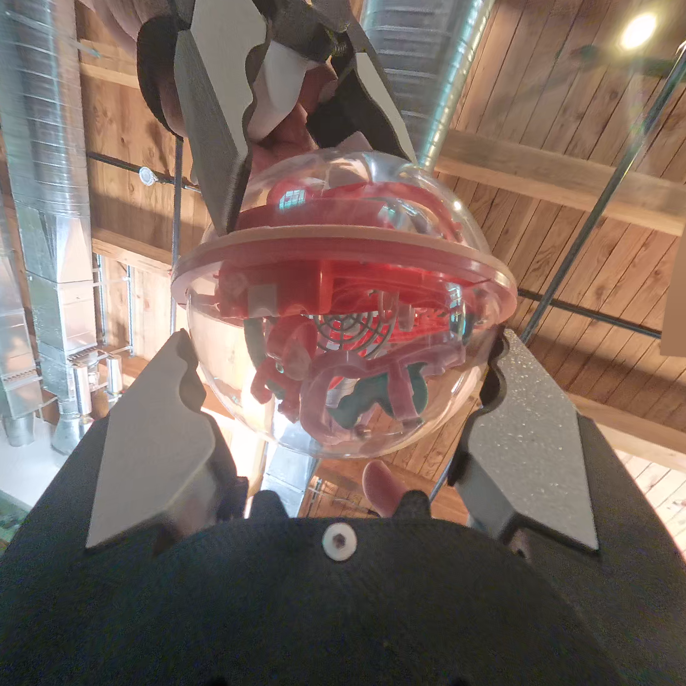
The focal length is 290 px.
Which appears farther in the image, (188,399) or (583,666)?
(188,399)

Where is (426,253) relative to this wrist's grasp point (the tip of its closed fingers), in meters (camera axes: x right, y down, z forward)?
(0.023, -0.011, -0.070)

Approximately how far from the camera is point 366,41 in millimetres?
166

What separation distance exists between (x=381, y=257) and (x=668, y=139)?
251.9 centimetres

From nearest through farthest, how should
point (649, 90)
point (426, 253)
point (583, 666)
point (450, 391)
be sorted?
point (583, 666), point (426, 253), point (450, 391), point (649, 90)

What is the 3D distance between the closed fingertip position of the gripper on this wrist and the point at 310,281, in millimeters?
67

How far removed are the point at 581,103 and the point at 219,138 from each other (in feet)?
7.799

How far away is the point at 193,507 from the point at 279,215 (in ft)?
0.284

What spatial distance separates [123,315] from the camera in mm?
3013

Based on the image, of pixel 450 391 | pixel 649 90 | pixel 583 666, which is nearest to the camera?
pixel 583 666

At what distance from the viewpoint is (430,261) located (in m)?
0.083

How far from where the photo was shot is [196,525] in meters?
0.064

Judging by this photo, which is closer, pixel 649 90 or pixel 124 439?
pixel 124 439

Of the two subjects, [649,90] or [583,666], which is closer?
[583,666]

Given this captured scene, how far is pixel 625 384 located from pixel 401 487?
8.899 ft

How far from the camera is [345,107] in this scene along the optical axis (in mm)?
163

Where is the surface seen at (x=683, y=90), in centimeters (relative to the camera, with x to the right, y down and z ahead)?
(174.6, -129.7, 147.6)

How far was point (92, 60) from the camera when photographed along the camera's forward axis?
76.59 inches

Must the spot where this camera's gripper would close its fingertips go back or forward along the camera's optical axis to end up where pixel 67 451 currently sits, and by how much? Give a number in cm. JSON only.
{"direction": "forward", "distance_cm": 277.9}

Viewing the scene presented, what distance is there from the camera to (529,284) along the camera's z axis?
6.422 ft

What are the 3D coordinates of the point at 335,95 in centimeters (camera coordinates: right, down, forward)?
(-0.4, -14.0, 16.3)

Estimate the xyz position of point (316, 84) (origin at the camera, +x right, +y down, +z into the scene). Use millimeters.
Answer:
(-15, -152, 169)

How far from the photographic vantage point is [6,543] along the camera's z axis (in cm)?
379.1

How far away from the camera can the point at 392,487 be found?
0.134 m

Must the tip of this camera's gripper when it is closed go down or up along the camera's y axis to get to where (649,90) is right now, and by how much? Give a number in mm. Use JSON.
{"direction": "up", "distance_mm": 1304}

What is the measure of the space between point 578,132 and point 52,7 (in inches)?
121.02

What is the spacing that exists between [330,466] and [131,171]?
303.8cm
